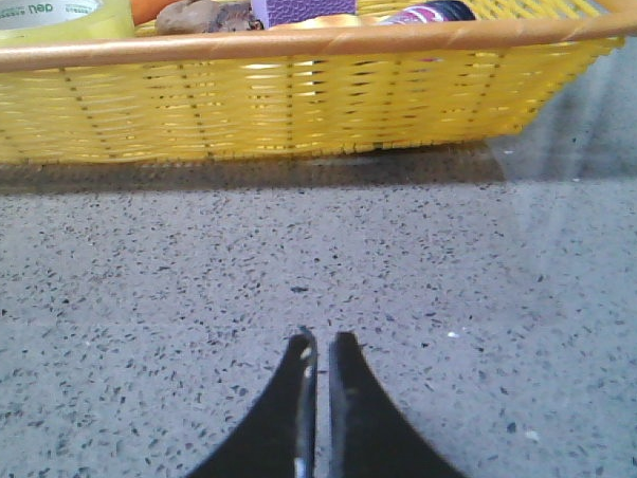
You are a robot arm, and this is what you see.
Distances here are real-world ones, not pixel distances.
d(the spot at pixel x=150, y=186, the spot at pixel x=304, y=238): 8.6 cm
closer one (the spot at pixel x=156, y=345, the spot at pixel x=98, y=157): The spot at pixel x=156, y=345
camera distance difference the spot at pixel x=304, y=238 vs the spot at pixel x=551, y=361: 5.1 cm
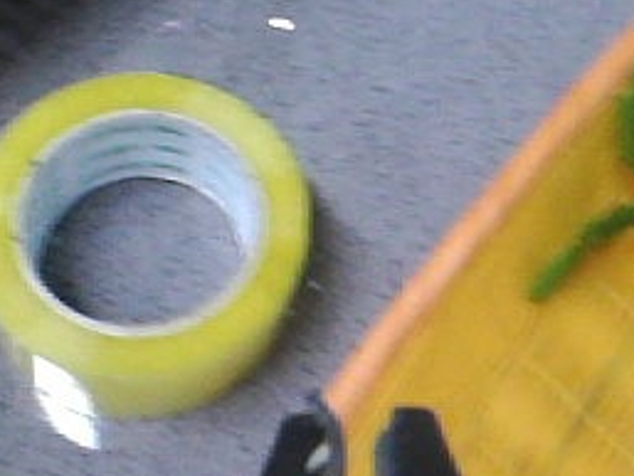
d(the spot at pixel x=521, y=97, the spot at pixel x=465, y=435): 14.7 cm
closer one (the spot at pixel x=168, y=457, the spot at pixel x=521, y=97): The spot at pixel x=168, y=457
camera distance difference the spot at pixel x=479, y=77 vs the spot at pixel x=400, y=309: 11.1 cm
